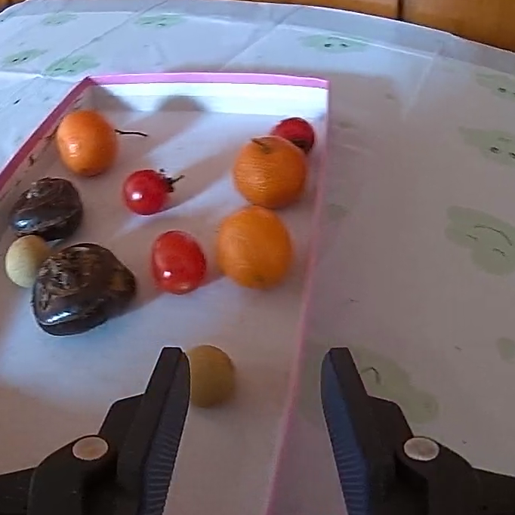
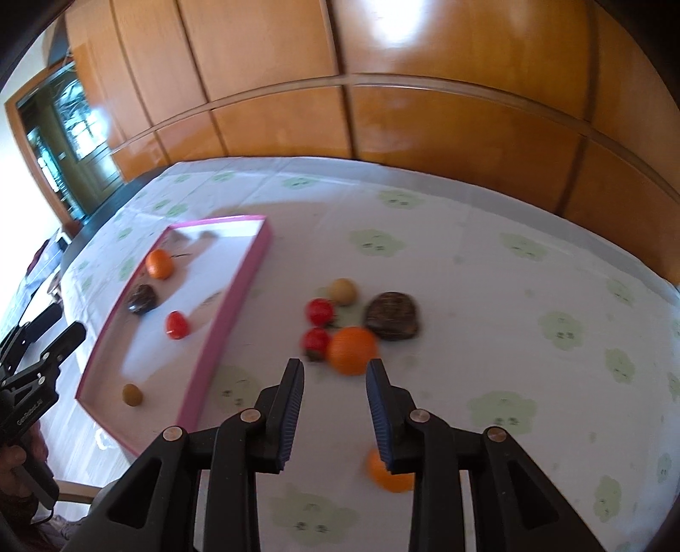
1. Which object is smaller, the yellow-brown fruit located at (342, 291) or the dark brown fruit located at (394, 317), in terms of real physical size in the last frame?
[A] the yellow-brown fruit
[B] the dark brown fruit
[A]
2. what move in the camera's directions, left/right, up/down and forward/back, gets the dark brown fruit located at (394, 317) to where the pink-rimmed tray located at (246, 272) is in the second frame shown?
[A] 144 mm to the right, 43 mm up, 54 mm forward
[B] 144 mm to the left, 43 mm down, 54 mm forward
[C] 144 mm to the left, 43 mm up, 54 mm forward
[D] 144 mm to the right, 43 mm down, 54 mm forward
[C]
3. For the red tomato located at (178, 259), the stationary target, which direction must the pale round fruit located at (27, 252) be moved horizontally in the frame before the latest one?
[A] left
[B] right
[B]
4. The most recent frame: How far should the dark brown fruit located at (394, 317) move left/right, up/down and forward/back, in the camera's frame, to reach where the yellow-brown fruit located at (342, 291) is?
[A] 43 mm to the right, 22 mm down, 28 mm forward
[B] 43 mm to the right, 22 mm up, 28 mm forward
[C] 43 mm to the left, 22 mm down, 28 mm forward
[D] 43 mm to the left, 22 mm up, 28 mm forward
[D]
